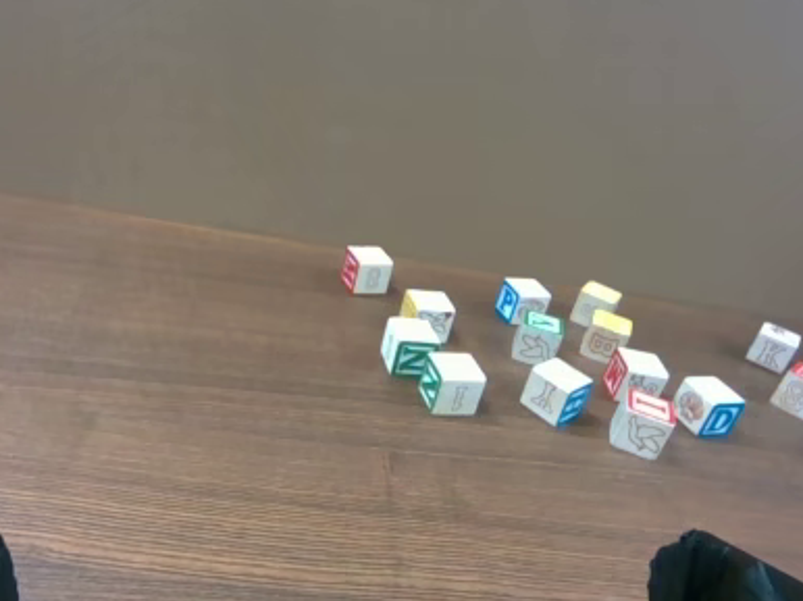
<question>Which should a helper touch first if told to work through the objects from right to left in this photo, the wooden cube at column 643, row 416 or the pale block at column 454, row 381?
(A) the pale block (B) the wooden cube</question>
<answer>B</answer>
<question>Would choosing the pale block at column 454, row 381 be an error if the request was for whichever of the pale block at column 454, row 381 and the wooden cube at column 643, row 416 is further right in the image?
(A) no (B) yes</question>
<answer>B</answer>
